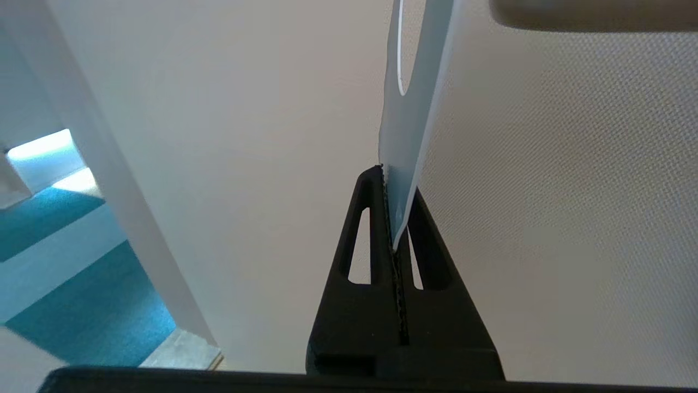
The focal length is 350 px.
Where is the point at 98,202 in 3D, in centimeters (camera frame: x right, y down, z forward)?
(-155.6, 1.6, 215.2)

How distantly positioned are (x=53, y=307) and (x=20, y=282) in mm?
345

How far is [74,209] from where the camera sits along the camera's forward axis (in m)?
2.128

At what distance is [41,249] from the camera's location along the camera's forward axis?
1.813 m

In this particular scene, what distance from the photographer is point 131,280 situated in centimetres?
151.8

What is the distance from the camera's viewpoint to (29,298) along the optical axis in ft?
4.953

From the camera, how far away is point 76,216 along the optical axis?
6.762 feet

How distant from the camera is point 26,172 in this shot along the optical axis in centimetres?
234.6

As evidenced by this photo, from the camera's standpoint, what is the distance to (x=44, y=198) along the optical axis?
231.3 centimetres

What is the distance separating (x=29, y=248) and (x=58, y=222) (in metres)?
0.216

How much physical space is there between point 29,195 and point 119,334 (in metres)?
1.840

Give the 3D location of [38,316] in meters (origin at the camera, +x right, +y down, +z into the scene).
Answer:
(-1.266, 0.473, 1.413)

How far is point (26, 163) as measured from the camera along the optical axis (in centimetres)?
233.5

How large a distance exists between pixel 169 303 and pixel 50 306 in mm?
733

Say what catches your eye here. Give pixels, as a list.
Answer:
- sign [411,125]
- door handle [589,13]
